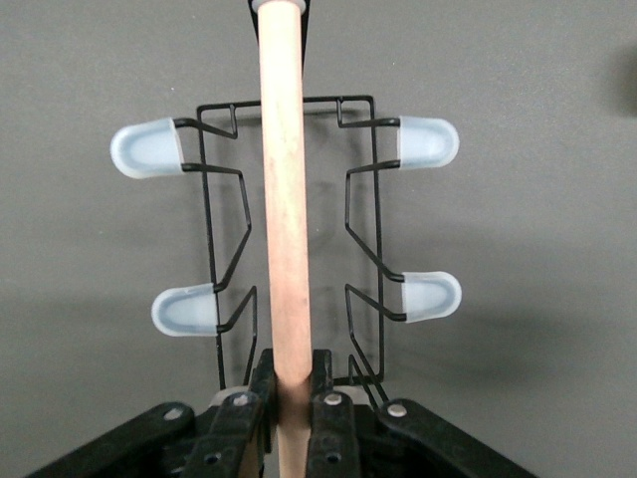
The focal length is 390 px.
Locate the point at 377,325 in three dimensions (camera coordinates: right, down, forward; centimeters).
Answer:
(4.9, 7.1, 33.4)

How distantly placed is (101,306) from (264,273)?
13.8 cm

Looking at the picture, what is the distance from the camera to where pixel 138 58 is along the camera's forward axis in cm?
30.1

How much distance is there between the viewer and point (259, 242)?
32.1 centimetres

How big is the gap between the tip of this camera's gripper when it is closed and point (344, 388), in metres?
0.05

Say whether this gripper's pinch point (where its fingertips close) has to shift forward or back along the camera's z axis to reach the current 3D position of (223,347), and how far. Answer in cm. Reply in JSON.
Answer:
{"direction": "forward", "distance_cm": 16.4}

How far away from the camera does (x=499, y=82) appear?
0.32 meters

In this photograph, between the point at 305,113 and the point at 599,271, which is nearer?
the point at 305,113

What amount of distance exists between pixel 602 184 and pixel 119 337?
0.43 m

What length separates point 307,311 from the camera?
13.4 cm

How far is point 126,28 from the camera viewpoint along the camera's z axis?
0.978 feet

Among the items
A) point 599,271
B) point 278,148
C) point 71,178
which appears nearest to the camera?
point 278,148

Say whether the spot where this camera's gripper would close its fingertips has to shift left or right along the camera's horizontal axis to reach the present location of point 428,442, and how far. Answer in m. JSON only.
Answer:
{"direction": "right", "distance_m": 0.037}

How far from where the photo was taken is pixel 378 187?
320 millimetres

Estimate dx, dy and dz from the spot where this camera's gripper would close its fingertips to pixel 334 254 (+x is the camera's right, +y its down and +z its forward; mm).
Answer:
(22, -53, 161)

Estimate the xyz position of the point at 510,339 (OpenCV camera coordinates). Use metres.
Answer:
(0.168, 0.085, 0.342)

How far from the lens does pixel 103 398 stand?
12.85 inches

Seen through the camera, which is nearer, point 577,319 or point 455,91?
point 455,91

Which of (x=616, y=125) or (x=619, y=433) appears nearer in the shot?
(x=616, y=125)

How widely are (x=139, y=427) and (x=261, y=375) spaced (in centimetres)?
4.4

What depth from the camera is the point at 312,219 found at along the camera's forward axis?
322mm

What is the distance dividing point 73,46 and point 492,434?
0.48m

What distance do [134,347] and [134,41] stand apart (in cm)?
24.7

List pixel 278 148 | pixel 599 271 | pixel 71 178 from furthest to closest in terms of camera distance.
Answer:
pixel 599 271 > pixel 71 178 > pixel 278 148

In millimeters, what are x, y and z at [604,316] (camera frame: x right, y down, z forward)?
(256, 66, 345)

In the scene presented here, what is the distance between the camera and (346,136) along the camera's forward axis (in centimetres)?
31.6

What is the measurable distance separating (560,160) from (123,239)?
374 mm
